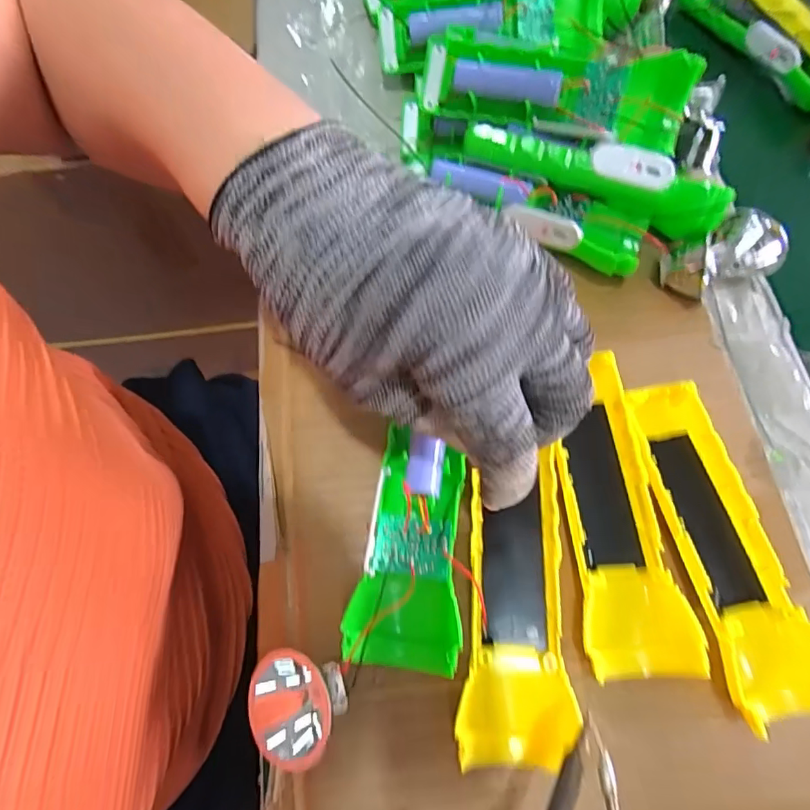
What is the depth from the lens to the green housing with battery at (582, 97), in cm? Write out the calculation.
Edge pixels: (426, 55), (687, 103)
Actual span across the view: about 16.3 cm
Span in the image = sqrt((687 - 426)^2 + (103 - 55)^2) = 265 px
Focal length: about 490 px
Distance = focal length * actual span / span in the image = 490 * 16.3 / 265 = 30.1 cm
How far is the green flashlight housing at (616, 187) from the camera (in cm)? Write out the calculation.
Edge pixels: (468, 125), (720, 224)
Actual span across the view: about 16.6 cm
Span in the image = sqrt((720 - 468)^2 + (224 - 125)^2) = 271 px
Distance = focal length * actual span / span in the image = 490 * 16.6 / 271 = 30.0 cm
